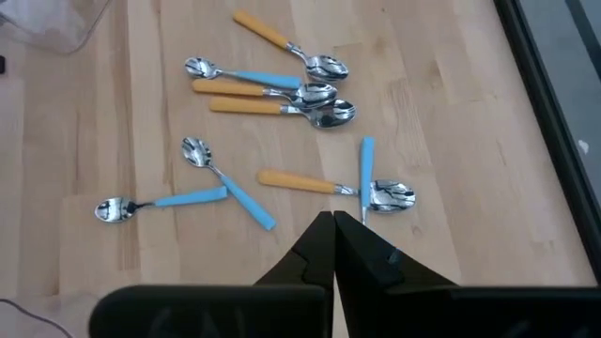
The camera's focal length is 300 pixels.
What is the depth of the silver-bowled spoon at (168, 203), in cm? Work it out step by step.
True size ~ 15.3 cm
Edges: (95, 212), (223, 198)
Apparent size = sqrt((223 - 95)**2 + (212 - 198)**2) = 129 px
Distance from the camera = focal length * true size / apparent size = 300 * 15.3 / 129 = 35.6 cm
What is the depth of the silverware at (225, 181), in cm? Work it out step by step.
True size ~ 15.6 cm
Edges: (183, 139), (271, 227)
Apparent size = sqrt((271 - 183)**2 + (227 - 139)**2) = 124 px
Distance from the camera = focal length * true size / apparent size = 300 * 15.6 / 124 = 37.7 cm
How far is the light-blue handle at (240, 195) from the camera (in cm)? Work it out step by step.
True size ~ 9.0 cm
Edges: (221, 176), (272, 227)
Apparent size = sqrt((272 - 221)**2 + (227 - 176)**2) = 72 px
Distance from the camera = focal length * true size / apparent size = 300 * 9.0 / 72 = 37.5 cm
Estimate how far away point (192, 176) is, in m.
0.381
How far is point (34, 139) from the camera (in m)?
0.389
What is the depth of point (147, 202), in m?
0.373
